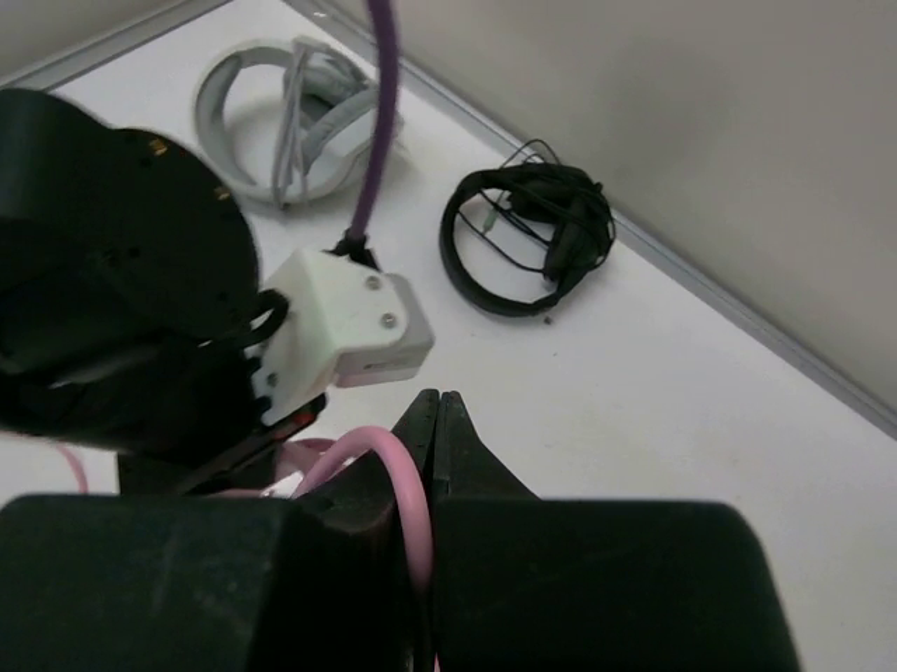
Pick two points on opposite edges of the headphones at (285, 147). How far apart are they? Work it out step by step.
Actual size ≈ 17.4 cm
Edge pixels: (285, 42), (285, 207)
Size in the image = 207 − 42 = 165 px
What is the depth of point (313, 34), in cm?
70.3
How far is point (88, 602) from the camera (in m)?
0.030
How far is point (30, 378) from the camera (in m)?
0.149
